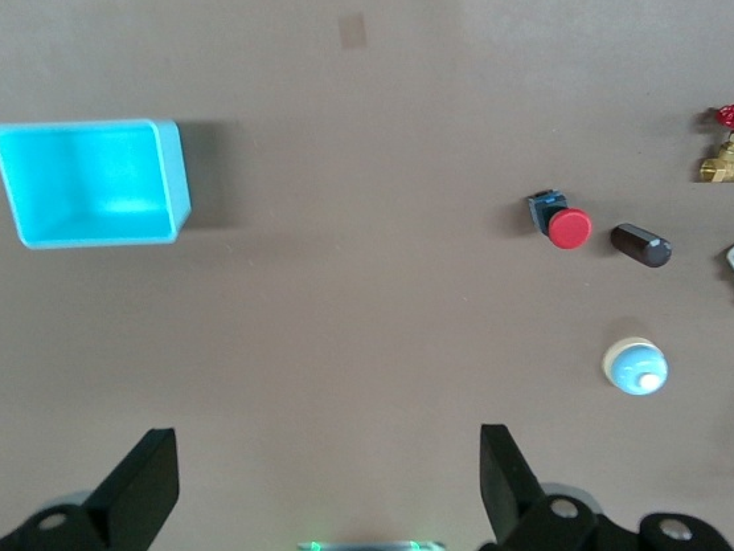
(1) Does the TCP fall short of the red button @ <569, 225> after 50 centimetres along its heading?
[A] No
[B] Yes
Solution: A
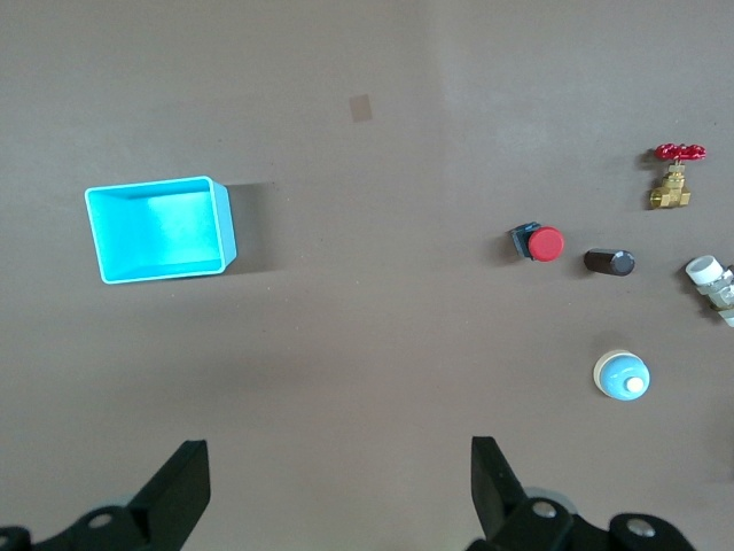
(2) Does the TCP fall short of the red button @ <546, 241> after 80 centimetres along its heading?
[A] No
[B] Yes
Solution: A
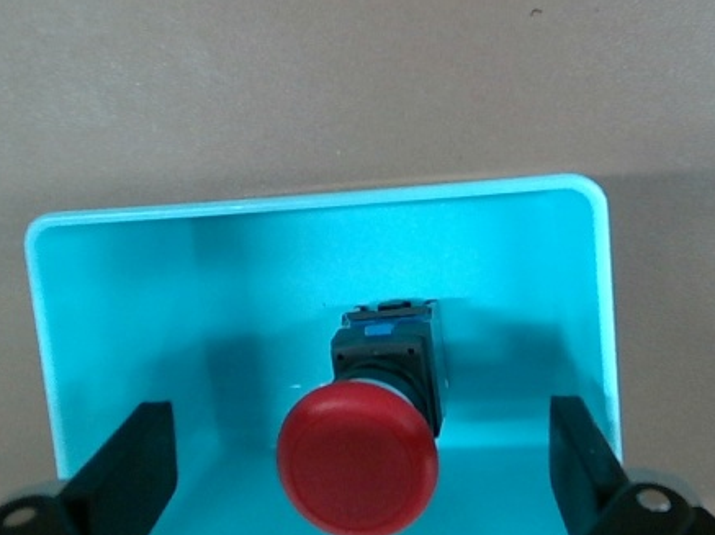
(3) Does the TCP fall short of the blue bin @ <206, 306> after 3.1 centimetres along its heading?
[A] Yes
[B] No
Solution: A
